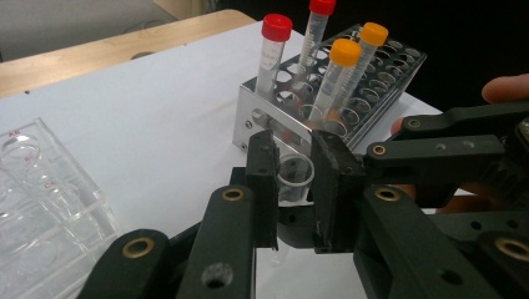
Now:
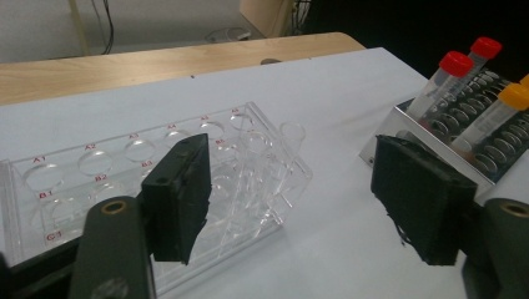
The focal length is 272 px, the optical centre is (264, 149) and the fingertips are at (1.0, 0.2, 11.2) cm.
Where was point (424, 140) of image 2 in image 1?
[274, 115]
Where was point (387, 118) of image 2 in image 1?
[239, 99]
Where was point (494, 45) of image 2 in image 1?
[328, 0]
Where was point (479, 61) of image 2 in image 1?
[320, 19]
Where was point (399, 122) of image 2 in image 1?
[250, 101]
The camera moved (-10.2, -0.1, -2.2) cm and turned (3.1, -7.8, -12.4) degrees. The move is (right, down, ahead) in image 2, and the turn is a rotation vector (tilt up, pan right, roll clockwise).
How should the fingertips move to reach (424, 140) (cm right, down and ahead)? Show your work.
In image 1: (274, 115)
Lens distortion: small
Corrected for the turn = (274, 115) rotated by (-3.1, 7.8, 12.4) degrees = (317, 136)
Disparity in x = 317 − 424 = -107 px
Pixels from centre = 317 − 264 = 53 px
Depth = (focal length × move right − pixels from centre × move ahead) / disparity = (272 × (-10.2) − 53 × (-2.2)) / (-107) = (-2774.4 − (-116.6)) / (-107) = -2657.8 / (-107) = 24.8 cm
Right of the camera ≈ 14.8 cm
Down from the camera ≈ -0.9 cm
Offset = (right, down, depth) − fingertips = (14.8, -0.9, 24.8) − (1.0, 0.2, 11.2) = (13.8, -1.1, 13.6) cm
Between the fingers? no
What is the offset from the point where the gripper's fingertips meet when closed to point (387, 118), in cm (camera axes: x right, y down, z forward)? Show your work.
In image 1: (239, 99)
Lens distortion: small
Corrected for the turn = (239, 99) rotated by (-3.1, 7.8, 12.4) degrees = (286, 114)
Disparity in x = 286 − 387 = -101 px
Pixels from centre = 286 − 264 = 22 px
Depth = (focal length × move right − pixels from centre × move ahead) / disparity = (272 × (-10.2) − 22 × (-2.2)) / (-101) = (-2774.4 − (-48.4)) / (-101) = -2726 / (-101) = 27.0 cm
Right of the camera = (x − centre x) × depth / focal length = (387 − 264) × 27.0 / 272 = 12.2 cm
Down from the camera = (y − centre y) × depth / focal length = (118 − 149) × 27.0 / 272 = -3.1 cm
Offset = (right, down, depth) − fingertips = (12.2, -3.1, 27.0) − (1.0, 0.2, 11.2) = (11.2, -3.3, 15.8) cm
Between the fingers? no
